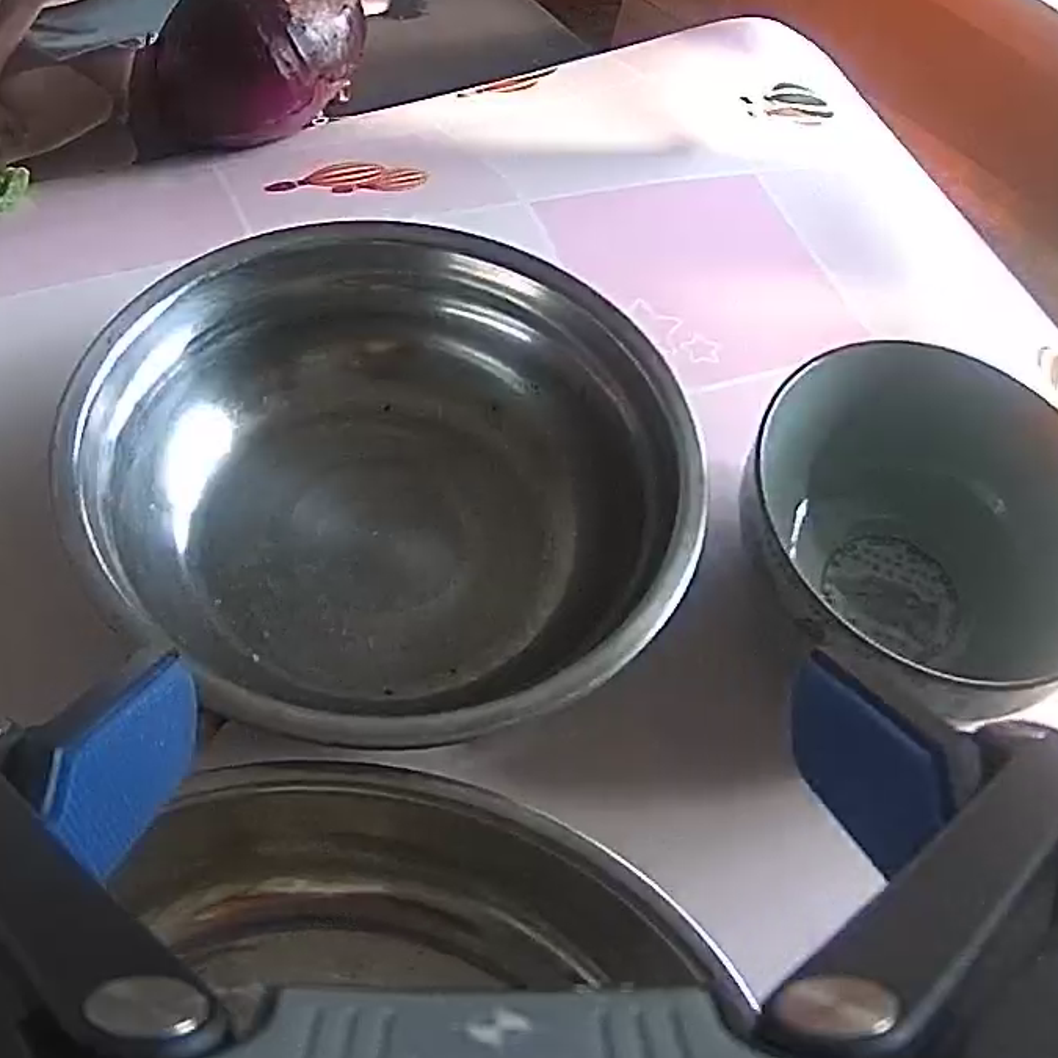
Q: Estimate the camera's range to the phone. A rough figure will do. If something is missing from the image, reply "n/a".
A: n/a
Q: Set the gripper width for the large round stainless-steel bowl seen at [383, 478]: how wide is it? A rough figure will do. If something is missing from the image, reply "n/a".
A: 6 inches
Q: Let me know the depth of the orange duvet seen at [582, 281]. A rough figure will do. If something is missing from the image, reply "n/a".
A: n/a
